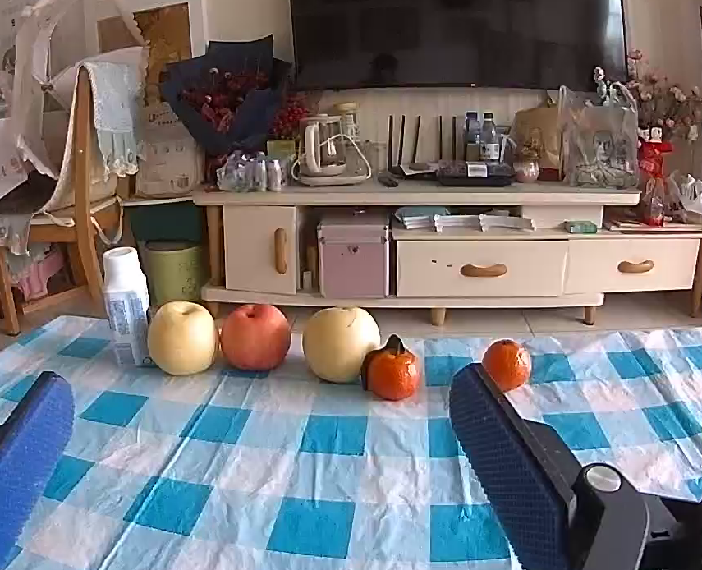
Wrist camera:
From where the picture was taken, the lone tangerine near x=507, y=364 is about nineteen inches away.
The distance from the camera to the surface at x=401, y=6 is sixty inches.
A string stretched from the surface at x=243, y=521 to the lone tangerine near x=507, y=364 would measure eleven inches.
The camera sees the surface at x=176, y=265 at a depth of sixty-six inches.
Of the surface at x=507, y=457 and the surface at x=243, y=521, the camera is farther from the surface at x=243, y=521.
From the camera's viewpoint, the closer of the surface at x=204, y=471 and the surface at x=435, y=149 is the surface at x=204, y=471.
